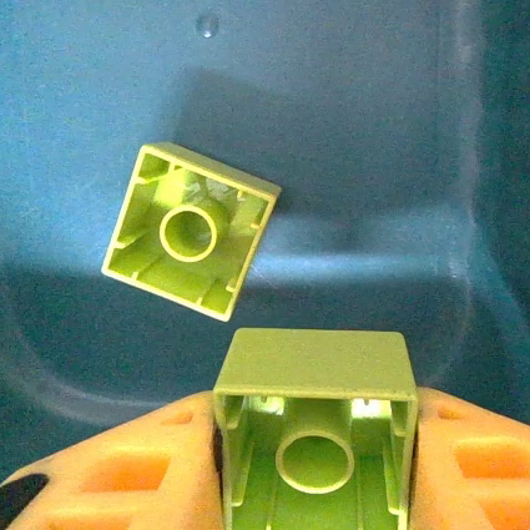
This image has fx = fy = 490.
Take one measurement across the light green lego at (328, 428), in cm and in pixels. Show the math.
True size ≈ 3.0 cm
Opposite edges: (218, 428), (414, 428)
Size in the image = 414 − 218 = 196 px
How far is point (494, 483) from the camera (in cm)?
5.9
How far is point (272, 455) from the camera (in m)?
0.091
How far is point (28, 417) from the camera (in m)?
0.133
